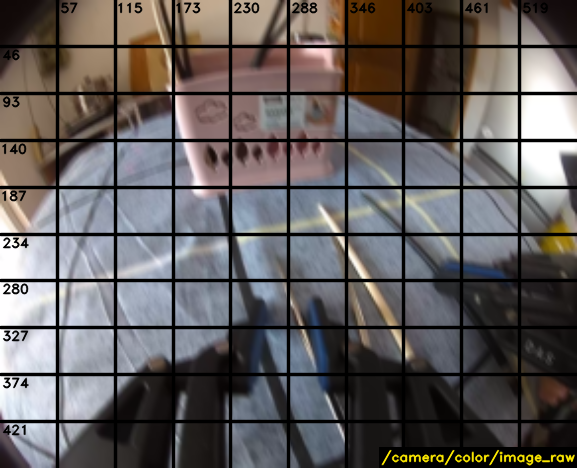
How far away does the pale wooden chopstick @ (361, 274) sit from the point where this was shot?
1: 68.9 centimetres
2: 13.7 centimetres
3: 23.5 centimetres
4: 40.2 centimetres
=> 2
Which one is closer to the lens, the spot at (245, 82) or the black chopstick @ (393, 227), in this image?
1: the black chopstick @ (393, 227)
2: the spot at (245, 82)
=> 2
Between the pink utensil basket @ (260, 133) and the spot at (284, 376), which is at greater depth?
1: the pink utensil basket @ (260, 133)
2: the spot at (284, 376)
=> 1
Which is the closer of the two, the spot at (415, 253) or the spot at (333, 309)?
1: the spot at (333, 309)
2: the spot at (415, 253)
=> 1
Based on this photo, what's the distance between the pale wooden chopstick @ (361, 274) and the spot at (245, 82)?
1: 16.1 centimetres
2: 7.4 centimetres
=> 1
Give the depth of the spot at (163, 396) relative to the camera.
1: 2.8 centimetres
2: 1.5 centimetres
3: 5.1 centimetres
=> 3
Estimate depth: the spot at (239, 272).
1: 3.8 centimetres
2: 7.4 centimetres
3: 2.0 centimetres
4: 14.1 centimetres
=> 4
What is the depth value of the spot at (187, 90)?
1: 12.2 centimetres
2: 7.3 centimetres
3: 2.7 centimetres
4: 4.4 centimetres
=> 1
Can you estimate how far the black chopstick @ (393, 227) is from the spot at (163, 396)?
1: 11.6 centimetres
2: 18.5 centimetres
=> 2
